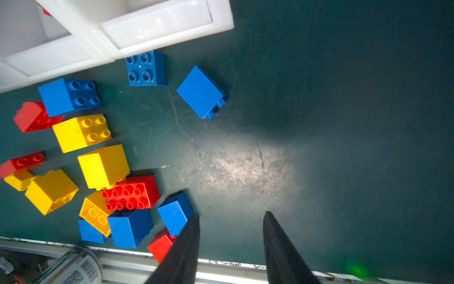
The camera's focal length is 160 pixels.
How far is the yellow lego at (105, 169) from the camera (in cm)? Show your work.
Physical size ≈ 4.6 cm
Opposite edges: (99, 149), (112, 187)
Size in pixels = √((112 − 99)² + (187 − 149)²) = 40 px
Distance from the camera = focal length × physical size / size in pixels = 160 × 4.6 / 40 = 18.4 cm
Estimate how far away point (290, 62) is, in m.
0.150
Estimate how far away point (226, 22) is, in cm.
12.5
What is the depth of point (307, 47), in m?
0.145
